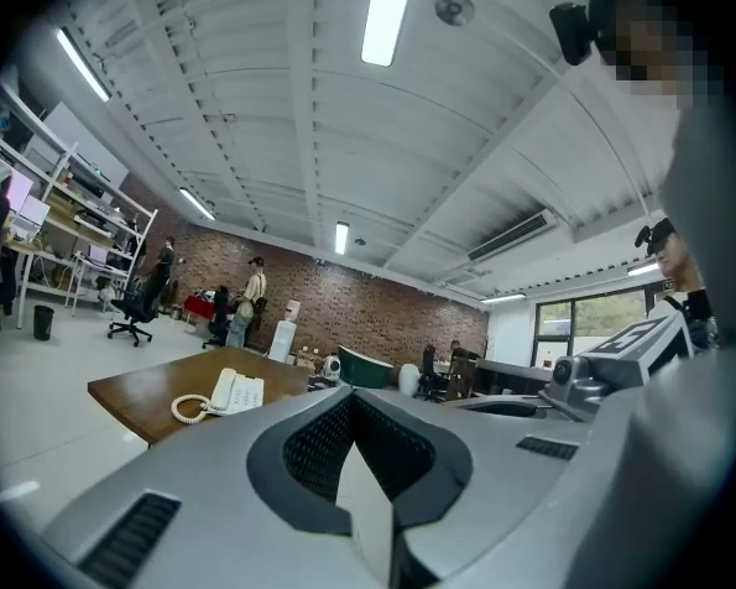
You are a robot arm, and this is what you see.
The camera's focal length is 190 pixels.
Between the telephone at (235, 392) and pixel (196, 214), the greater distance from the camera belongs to pixel (196, 214).
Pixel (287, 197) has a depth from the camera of 264 centimetres.
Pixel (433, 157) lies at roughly 150 centimetres from the camera.
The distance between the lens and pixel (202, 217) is 341 centimetres.
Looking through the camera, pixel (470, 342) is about 436 centimetres away.
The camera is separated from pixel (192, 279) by 323 centimetres.
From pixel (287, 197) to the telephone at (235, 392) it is 302 centimetres.
